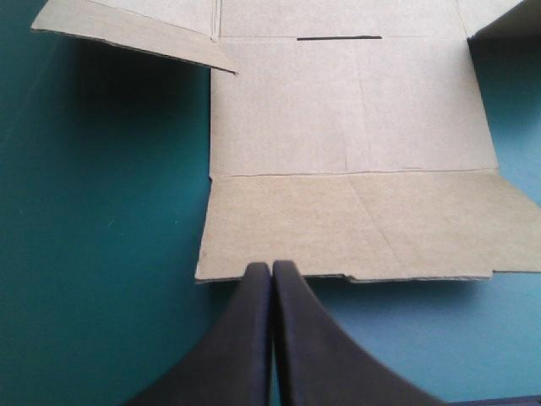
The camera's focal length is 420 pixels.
Q1. In terms of distance to the camera, which is greater: point (148, 359) or point (46, 144)?
A1. Point (46, 144)

Q2. Need to know the nearer one: point (242, 391) or the box near (355, 110).
A2. Point (242, 391)

Q3. Where along the depth axis is point (96, 269), counting from the camera?
A3. Around 20.9 cm

Q4. What's the range from the camera to point (396, 362)?
A4. Around 19.6 cm

Q5. Work out how far point (434, 332) is from the camera's viewpoint.
A5. Around 20.3 cm

Q6. What depth would a depth sensor at the camera report for point (330, 349)?
A6. Around 7.4 cm

Q7. Compute the norm of the vector from the box near (355, 110) to point (242, 391).
A7. Around 21.1 cm

